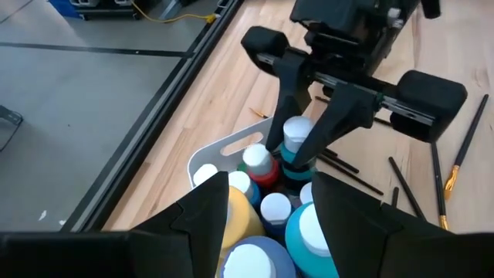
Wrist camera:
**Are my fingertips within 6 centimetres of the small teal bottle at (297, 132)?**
no

